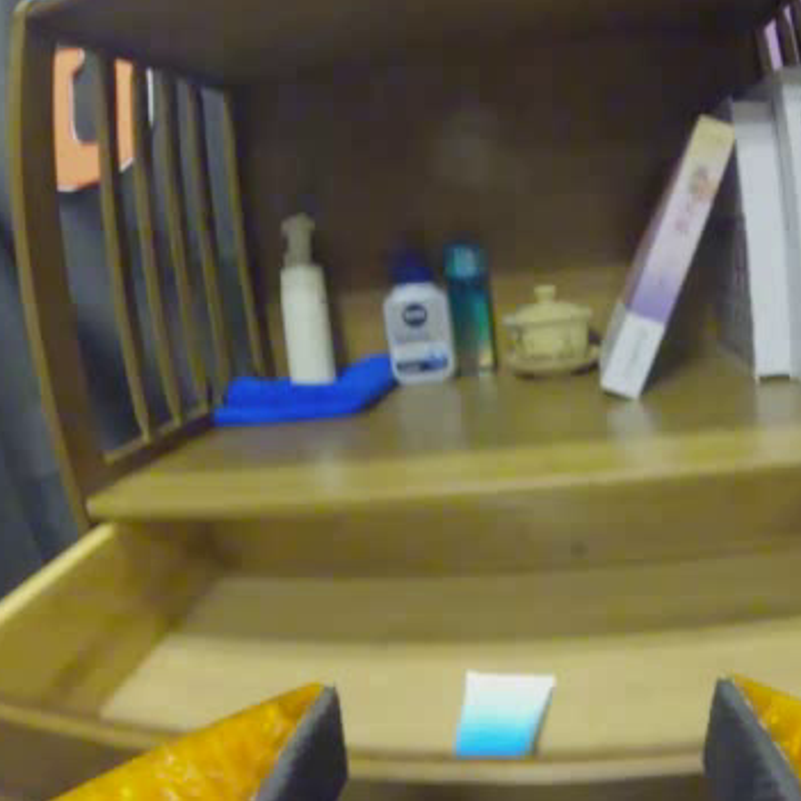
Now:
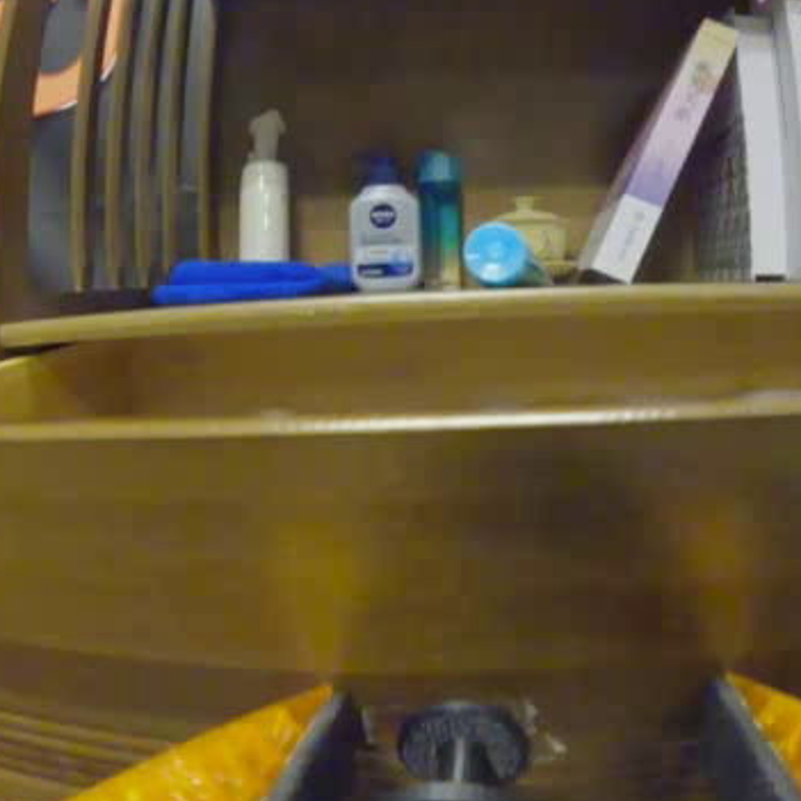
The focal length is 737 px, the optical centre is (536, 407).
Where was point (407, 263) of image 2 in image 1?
[442, 358]
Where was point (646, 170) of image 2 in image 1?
[649, 285]
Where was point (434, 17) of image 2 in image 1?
[445, 98]
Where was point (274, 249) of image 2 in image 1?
[319, 357]
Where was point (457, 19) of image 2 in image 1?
[467, 98]
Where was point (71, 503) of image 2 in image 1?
hidden
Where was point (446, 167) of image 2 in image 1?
[470, 261]
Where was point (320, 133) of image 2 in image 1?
[350, 217]
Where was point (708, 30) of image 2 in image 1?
[705, 129]
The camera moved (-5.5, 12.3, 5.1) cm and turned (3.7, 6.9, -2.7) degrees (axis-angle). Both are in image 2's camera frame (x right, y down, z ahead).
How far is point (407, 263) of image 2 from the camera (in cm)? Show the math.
Same point in image 1: (442, 358)
Lens distortion: too large to triangulate
Depth ≈ 61.8 cm
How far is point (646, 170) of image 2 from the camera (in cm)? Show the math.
Same point in image 1: (649, 285)
Lens distortion: too large to triangulate
Depth ≈ 48.8 cm
